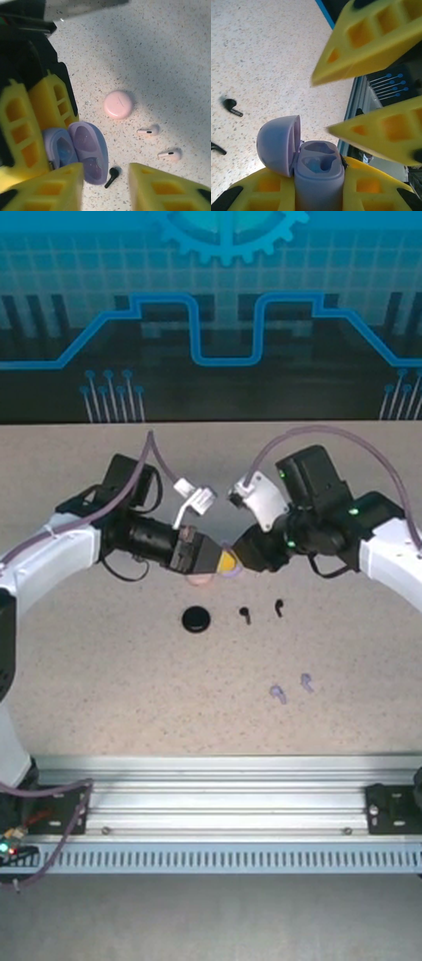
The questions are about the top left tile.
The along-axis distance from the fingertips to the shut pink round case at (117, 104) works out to 184 millimetres.
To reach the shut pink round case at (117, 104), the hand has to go right.
